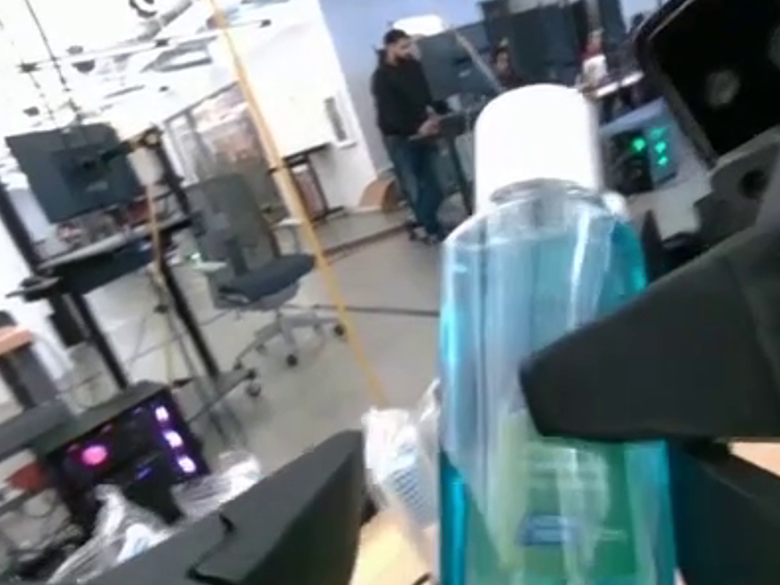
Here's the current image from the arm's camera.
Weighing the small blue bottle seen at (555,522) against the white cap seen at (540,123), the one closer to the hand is the small blue bottle.
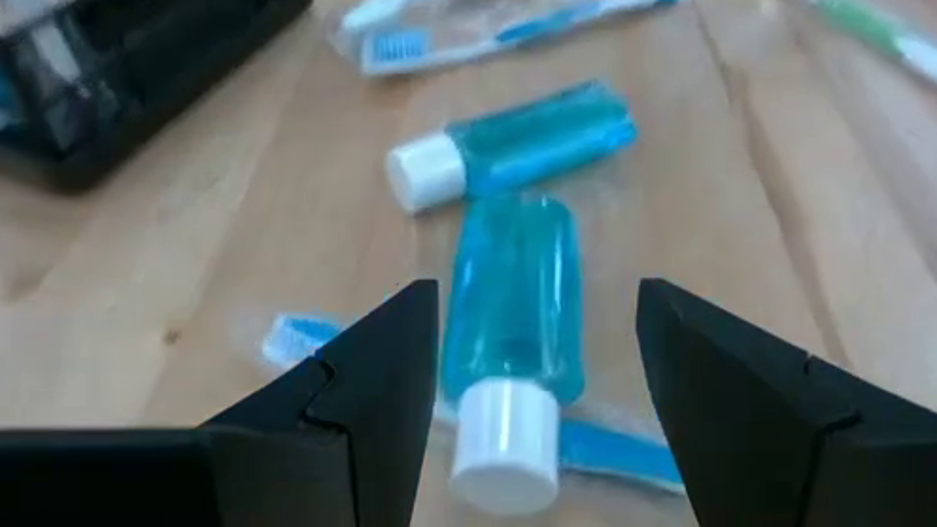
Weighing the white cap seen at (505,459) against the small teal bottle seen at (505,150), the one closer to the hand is the white cap.
